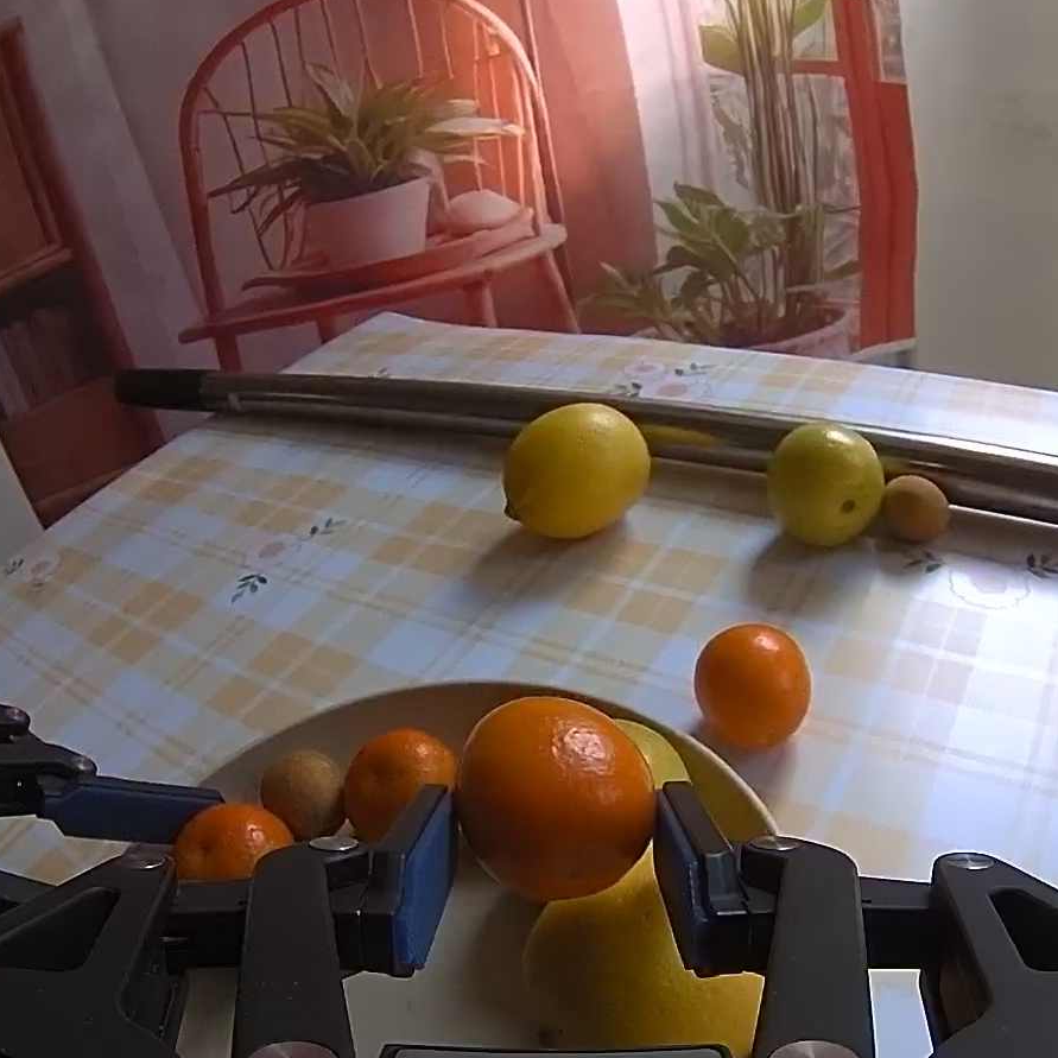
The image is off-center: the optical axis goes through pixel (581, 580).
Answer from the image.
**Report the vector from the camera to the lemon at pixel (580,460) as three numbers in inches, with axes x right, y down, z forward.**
(0.4, -2.1, 13.8)

